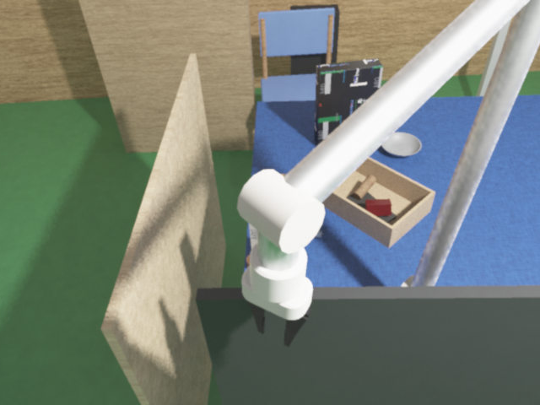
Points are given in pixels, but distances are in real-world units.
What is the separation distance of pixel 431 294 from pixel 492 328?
127 mm

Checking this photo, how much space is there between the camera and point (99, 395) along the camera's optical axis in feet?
6.141

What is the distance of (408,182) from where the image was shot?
1335 millimetres

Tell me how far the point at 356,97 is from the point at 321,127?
0.150 meters

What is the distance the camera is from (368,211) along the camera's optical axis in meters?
1.300

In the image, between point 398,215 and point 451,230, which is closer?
point 451,230

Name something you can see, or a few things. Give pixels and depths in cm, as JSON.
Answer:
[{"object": "bowl", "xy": [402, 144], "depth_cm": 157.3}, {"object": "cylinder", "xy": [364, 186], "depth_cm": 135.9}, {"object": "block", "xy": [379, 207], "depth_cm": 129.1}, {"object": "box", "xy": [342, 92], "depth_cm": 145.2}]

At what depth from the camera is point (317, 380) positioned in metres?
0.791

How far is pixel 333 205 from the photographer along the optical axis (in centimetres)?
133.2

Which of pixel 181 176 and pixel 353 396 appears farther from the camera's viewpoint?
pixel 181 176

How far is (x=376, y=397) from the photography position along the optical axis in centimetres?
83.3

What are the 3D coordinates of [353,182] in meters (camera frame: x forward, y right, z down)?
(1.441, 0.262, -0.062)

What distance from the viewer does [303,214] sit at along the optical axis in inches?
17.38

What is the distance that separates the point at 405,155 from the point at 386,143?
3.95 inches

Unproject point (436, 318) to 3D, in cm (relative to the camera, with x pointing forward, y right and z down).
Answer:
(65.6, 23.7, 16.5)

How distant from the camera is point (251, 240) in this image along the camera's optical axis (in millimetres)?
1115

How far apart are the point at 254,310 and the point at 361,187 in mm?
820
